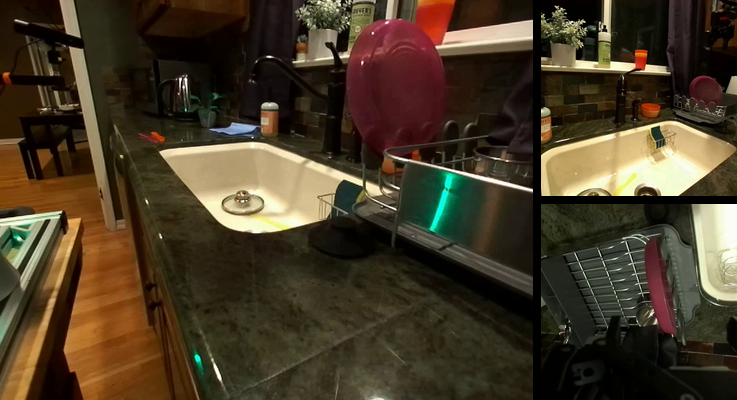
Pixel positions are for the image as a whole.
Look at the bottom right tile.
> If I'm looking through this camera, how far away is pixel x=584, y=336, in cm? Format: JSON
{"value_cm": 66.9}
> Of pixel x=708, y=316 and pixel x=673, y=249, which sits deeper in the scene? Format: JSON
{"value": "pixel x=708, y=316"}
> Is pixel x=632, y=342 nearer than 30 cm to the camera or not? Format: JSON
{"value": false}
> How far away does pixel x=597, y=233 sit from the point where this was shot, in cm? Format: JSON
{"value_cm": 58.0}
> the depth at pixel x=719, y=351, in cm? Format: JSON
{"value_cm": 62.8}
